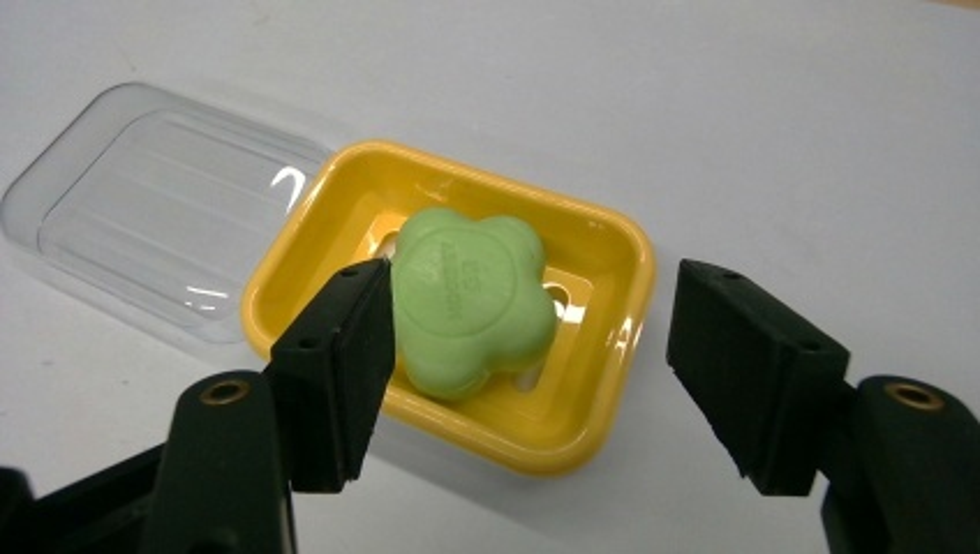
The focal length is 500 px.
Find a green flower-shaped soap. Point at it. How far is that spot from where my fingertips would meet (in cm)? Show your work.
Where the fingertips would meet: at (528, 306), depth ≈ 11.2 cm
Green flower-shaped soap: at (474, 301), depth ≈ 15.5 cm
Forward = object depth - fingertip depth = 15.5 - 11.2 = 4.3 cm
Right of the fingertips ≈ -1.3 cm
Down from the fingertips ≈ 0.1 cm
Total distance = sqrt(forward^2 + right^2 + down^2) = sqrt(4.3^2 + (-1.3)^2 + 0.1^2) = 4.5 cm
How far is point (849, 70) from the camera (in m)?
0.245
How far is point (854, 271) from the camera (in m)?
0.203
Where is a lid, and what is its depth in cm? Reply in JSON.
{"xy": [151, 218], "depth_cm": 23.1}
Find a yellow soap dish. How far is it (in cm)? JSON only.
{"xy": [578, 439], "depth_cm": 14.7}
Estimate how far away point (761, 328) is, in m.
0.072
